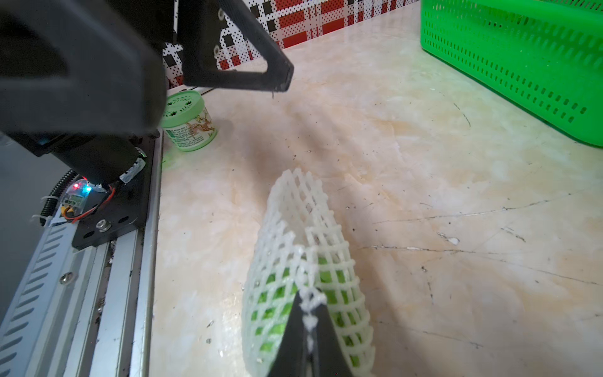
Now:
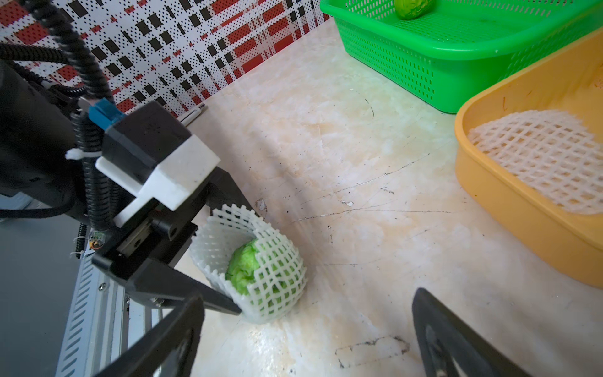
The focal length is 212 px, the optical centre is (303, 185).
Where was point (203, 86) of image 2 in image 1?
[235, 51]
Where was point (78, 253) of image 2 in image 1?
[44, 218]
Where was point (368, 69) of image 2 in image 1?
[452, 70]
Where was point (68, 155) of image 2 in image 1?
moved
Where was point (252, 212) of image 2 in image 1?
moved
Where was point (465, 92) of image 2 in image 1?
out of view
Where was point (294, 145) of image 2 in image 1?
[358, 140]
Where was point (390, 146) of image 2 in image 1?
[504, 171]
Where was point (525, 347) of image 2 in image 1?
out of view
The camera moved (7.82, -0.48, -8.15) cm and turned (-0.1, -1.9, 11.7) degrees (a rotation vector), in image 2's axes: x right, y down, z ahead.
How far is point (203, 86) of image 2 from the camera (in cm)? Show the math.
Match in image 1: (235, 51)
Lens distortion: small, but non-square pixels can throw off triangulation
Estimated depth ≈ 61.1 cm
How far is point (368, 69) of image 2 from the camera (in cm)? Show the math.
Match in image 1: (452, 70)
Lens distortion: small, but non-square pixels can throw off triangulation
Estimated depth ≈ 39.8 cm
